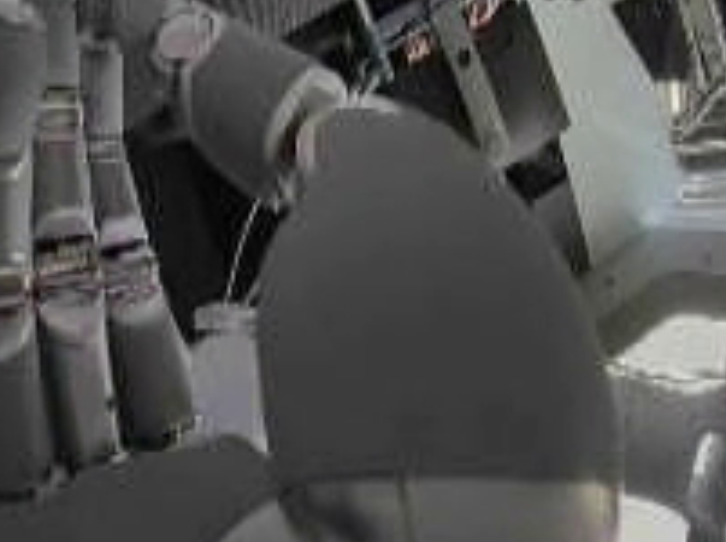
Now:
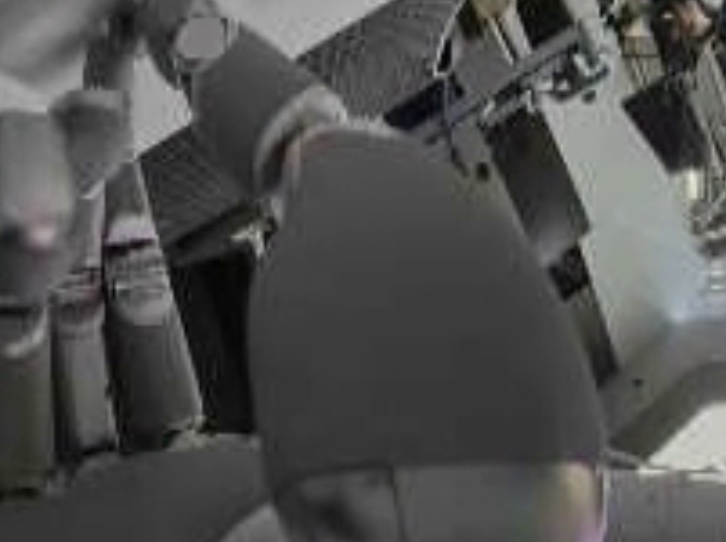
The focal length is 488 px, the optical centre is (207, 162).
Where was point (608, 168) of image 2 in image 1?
[592, 67]
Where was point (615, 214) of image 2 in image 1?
[596, 114]
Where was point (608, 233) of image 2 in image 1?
[587, 131]
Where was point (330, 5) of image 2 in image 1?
out of view
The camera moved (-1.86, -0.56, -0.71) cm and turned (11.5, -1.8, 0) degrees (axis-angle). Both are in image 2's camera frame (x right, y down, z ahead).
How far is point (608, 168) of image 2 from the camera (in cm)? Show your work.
Match in image 1: (592, 67)
Lens distortion: too large to triangulate
Depth by eye ≈ 257.6 cm
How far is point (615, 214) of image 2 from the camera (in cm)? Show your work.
Match in image 1: (596, 114)
Lens distortion: too large to triangulate
Depth by eye ≈ 258.9 cm
